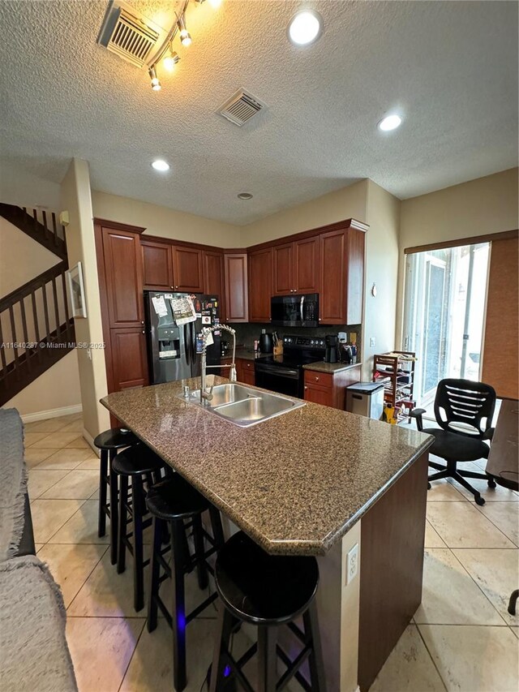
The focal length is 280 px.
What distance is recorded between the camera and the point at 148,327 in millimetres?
3396

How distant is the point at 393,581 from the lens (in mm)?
1237

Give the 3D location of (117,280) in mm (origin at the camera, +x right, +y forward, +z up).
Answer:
(-1608, 3170, 742)

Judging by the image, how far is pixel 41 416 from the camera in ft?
14.1

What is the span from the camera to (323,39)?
1544 millimetres

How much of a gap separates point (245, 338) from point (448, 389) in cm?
320

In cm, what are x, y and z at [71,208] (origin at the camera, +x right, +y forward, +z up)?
(-199, 297, 145)

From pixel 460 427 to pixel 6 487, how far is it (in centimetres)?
420

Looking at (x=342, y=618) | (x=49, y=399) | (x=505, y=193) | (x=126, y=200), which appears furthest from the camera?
(x=49, y=399)

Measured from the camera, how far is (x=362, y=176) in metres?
3.18

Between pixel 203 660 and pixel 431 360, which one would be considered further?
pixel 431 360

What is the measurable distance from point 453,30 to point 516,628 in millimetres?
3092

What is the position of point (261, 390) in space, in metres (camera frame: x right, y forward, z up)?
(0.02, 2.09, -0.33)

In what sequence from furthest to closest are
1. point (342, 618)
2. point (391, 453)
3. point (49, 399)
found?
1. point (49, 399)
2. point (391, 453)
3. point (342, 618)

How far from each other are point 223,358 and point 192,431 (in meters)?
2.85

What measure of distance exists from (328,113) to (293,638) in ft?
10.3

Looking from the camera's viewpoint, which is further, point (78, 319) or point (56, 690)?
point (78, 319)

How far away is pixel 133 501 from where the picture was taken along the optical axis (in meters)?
1.49

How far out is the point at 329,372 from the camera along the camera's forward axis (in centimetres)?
312

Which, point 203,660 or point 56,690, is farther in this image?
point 203,660

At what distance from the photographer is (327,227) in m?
3.35

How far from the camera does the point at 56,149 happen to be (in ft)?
8.31

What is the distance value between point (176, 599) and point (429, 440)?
128 centimetres
